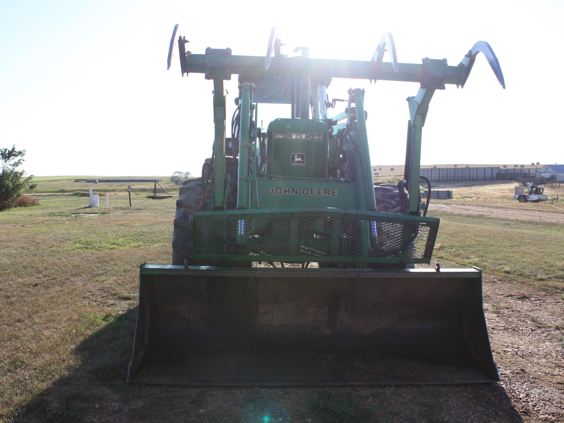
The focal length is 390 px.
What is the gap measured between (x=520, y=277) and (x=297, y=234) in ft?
15.0

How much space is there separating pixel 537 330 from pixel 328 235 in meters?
2.54

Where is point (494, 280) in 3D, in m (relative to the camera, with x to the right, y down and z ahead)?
(3.22, 1.05, 5.91)

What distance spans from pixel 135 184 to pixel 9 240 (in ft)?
175

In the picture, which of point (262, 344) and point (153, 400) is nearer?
point (153, 400)

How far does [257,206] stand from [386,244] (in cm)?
135

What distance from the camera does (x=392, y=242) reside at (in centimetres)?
353

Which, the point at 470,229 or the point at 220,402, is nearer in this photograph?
the point at 220,402

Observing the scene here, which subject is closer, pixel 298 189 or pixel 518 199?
pixel 298 189

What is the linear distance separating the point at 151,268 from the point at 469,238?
861cm

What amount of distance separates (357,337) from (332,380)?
570 millimetres

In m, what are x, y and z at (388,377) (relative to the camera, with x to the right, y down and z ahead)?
(0.82, 1.29, 3.02)

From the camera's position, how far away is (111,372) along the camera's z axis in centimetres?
302

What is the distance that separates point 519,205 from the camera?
85.6 ft

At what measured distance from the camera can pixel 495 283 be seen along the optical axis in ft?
18.9

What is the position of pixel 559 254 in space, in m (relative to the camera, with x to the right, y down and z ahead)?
(5.35, 0.83, 7.53)

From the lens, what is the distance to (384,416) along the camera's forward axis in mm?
2571

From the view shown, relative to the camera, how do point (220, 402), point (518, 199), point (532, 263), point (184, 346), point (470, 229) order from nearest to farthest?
point (220, 402)
point (184, 346)
point (532, 263)
point (470, 229)
point (518, 199)

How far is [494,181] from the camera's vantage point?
57.8 meters

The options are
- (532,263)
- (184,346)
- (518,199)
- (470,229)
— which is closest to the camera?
(184,346)

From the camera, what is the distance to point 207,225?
334 centimetres

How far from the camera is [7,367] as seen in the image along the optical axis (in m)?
3.07

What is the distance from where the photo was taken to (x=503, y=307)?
473cm
